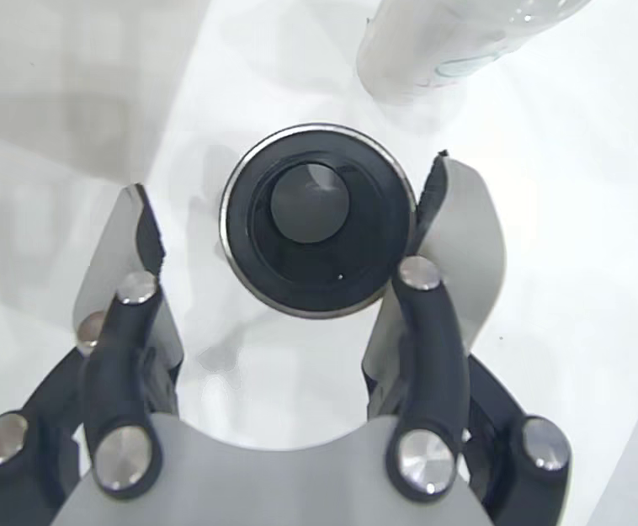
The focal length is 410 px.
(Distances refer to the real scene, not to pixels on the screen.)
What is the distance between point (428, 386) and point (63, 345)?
0.171 metres

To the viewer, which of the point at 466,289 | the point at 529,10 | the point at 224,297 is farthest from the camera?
the point at 224,297

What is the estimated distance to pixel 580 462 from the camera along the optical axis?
201mm

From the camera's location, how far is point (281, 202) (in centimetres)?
10.1

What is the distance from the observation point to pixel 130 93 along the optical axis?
156 mm

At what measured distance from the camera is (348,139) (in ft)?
0.311

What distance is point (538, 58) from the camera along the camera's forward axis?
158 mm

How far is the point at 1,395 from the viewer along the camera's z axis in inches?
7.20

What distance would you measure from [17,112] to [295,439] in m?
0.190

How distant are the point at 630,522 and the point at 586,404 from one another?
1.027 meters

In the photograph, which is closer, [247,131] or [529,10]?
[529,10]

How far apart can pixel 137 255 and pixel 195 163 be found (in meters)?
0.081

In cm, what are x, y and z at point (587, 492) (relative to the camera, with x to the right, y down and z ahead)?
(12.4, 10.6, 20.4)

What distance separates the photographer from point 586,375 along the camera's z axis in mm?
191

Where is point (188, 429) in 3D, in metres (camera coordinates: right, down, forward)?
(-0.021, 0.026, 0.068)

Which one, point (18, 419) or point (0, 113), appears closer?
point (18, 419)

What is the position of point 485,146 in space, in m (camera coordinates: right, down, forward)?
(0.069, -0.048, 0.167)

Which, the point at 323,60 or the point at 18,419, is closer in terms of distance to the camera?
the point at 18,419

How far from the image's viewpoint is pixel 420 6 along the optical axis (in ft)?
0.277

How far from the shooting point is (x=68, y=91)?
154mm

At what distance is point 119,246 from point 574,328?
187 millimetres

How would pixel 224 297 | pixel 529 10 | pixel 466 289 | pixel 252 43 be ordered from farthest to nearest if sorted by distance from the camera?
1. pixel 224 297
2. pixel 252 43
3. pixel 466 289
4. pixel 529 10
